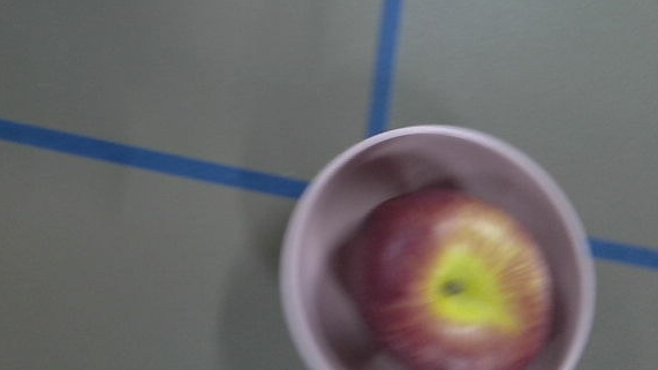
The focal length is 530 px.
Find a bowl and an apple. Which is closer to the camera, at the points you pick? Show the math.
Bowl: at (398, 161), depth ≈ 23.7 cm
Apple: at (448, 279), depth ≈ 21.4 cm
Depths: 21.4 < 23.7
Answer: apple
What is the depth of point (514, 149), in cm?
26.9
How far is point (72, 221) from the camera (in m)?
0.253
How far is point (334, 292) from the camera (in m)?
0.240
